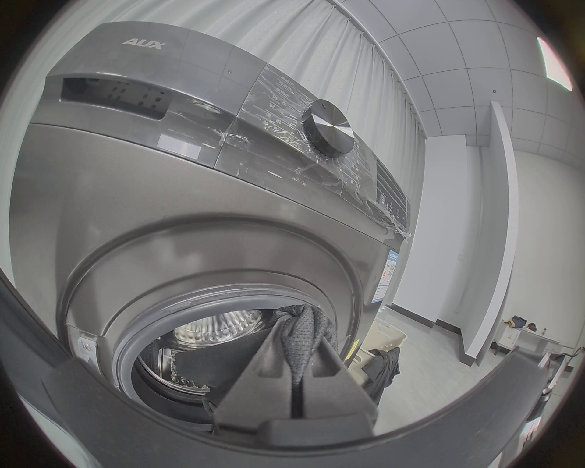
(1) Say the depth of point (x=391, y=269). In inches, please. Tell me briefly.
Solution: Relative to the camera, point (x=391, y=269) sits at a depth of 12.2 in.
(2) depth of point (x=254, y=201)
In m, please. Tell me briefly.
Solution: From the viewpoint of this photo, point (x=254, y=201) is 0.126 m away.
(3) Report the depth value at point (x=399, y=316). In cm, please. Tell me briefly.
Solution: The depth of point (x=399, y=316) is 182.0 cm.
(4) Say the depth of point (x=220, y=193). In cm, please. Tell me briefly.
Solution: Point (x=220, y=193) has a depth from the camera of 11.1 cm.
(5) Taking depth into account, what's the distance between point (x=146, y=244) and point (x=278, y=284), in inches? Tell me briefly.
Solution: The Euclidean distance from point (x=146, y=244) to point (x=278, y=284) measures 5.2 in.
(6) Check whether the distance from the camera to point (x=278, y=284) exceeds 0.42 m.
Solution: Nope.
